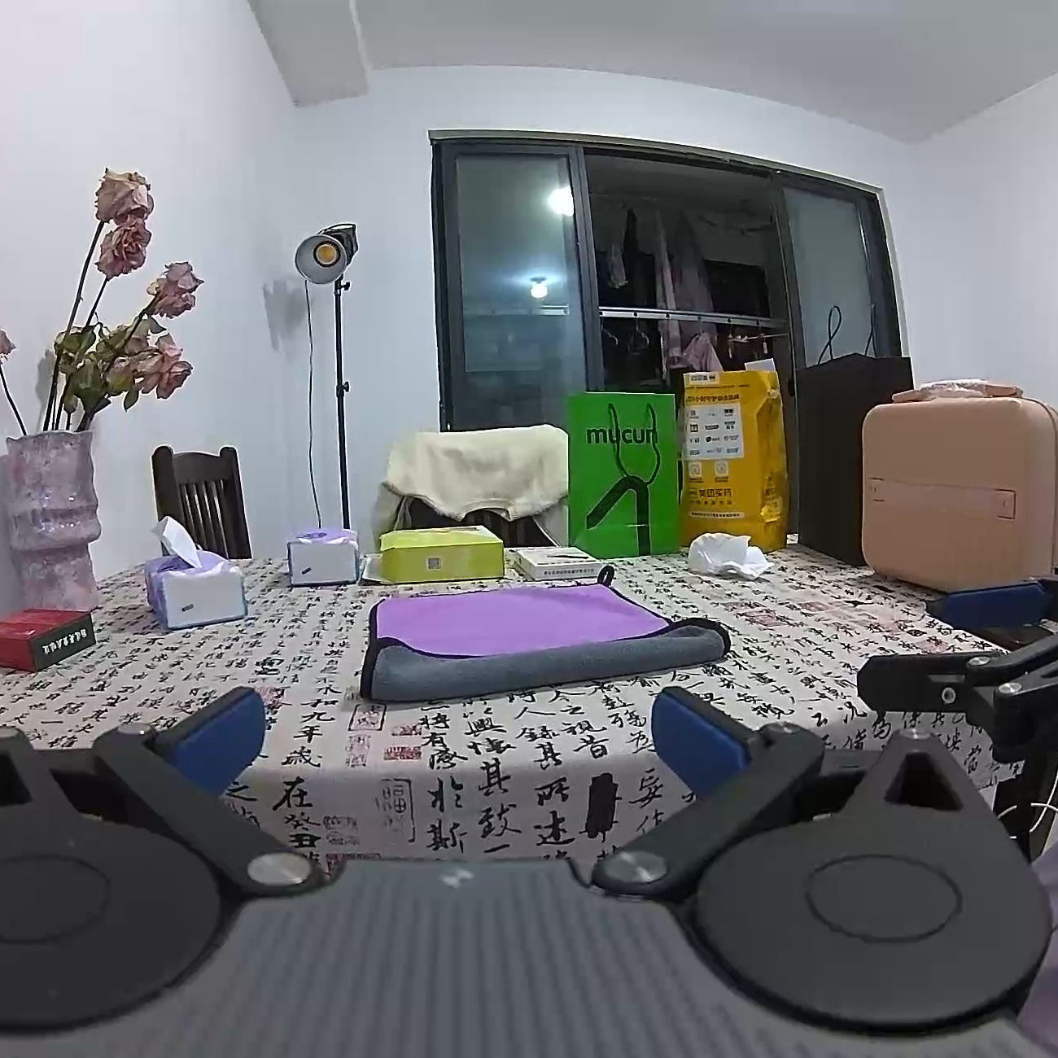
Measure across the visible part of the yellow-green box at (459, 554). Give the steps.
Physical size ≈ 17.4 cm
Edges: (379, 558), (504, 552)
Size in pixels = √((504 - 379)² + (558 - 552)²) = 125 px
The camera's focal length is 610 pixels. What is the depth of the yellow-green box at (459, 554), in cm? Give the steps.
Depth = focal length · physical size / size in pixels = 610 · 17.4 / 125 = 84.9 cm
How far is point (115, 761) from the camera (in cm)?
7.8
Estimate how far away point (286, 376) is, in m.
2.118
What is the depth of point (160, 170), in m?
1.075
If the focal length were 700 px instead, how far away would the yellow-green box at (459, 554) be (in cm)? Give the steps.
Depth = focal length · physical size / size in pixels = 700 · 17.4 / 125 = 97.4 cm
